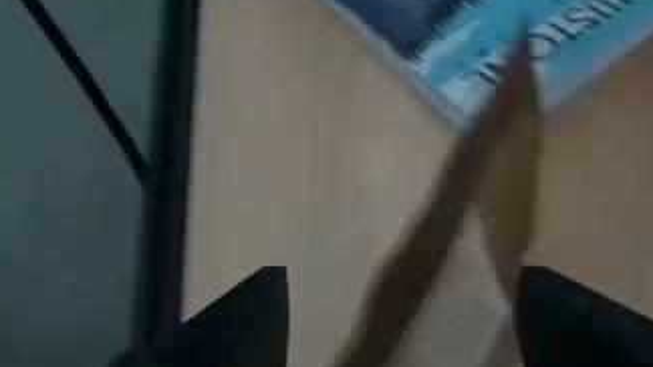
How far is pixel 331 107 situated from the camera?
0.916ft

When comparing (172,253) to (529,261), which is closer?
(529,261)

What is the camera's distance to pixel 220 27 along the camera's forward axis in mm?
316

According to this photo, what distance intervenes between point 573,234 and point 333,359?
0.095 meters

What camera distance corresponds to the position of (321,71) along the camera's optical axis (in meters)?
0.289

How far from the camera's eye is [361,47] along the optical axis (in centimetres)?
29.1

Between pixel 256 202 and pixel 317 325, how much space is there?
5.8 cm

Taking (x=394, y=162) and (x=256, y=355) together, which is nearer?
(x=256, y=355)

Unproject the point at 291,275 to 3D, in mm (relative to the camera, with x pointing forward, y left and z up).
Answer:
(248, 13, -35)

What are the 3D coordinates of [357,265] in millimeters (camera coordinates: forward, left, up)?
(243, -12, -30)

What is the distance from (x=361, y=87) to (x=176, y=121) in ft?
0.280

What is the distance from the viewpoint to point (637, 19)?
0.820 ft

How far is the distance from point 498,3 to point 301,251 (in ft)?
0.429

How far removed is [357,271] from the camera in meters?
0.242

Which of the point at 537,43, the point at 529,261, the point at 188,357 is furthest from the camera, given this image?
the point at 537,43

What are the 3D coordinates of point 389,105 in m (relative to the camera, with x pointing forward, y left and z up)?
(0.273, -0.027, 0.033)

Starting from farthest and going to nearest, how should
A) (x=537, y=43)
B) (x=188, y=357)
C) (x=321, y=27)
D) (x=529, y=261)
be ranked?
1. (x=321, y=27)
2. (x=537, y=43)
3. (x=529, y=261)
4. (x=188, y=357)

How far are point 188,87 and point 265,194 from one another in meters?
0.073

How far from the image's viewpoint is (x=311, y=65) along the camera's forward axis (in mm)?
292

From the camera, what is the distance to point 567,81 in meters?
0.249

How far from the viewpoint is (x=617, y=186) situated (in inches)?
9.20

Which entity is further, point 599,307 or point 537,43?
point 537,43

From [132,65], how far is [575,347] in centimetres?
27.8
